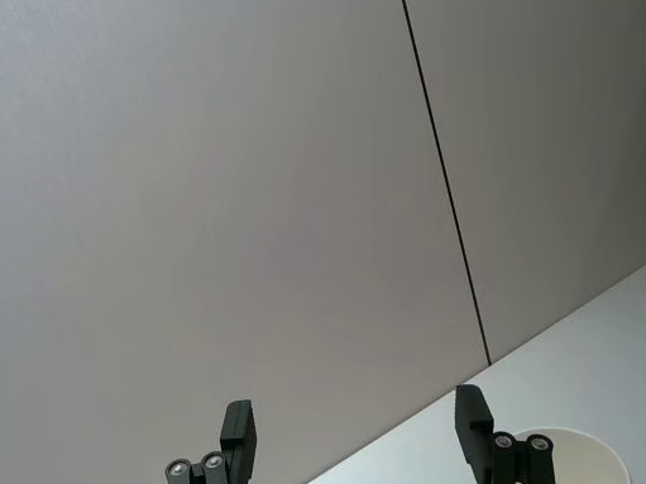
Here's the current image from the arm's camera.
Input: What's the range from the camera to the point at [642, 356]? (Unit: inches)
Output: 21.4in.
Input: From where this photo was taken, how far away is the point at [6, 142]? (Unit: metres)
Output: 0.361m.
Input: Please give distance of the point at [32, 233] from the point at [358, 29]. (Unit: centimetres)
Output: 33.9cm.
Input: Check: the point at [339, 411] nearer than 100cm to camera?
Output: Yes.
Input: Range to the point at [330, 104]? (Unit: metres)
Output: 0.477m.
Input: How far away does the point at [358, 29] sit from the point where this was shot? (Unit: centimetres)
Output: 48.4cm.
